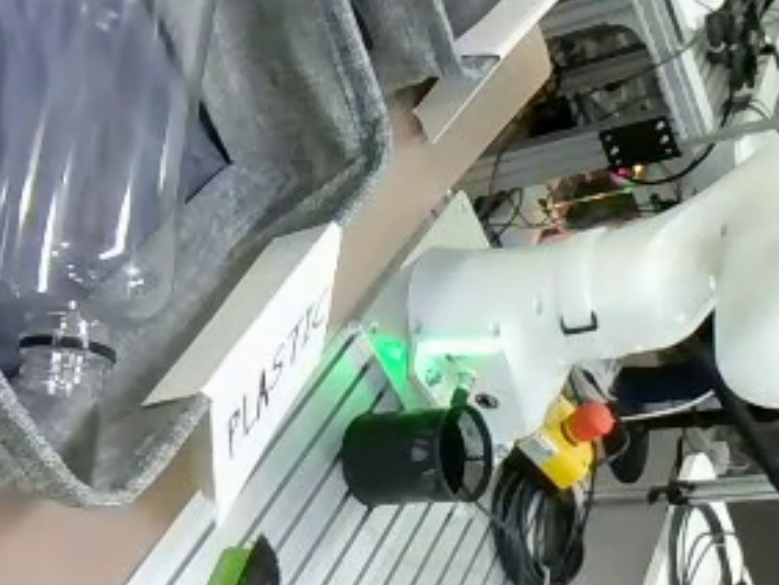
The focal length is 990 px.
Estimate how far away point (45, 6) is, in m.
0.421
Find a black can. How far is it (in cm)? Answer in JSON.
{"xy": [399, 456], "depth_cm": 80.7}
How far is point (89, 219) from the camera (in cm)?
44.9
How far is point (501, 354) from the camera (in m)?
0.863
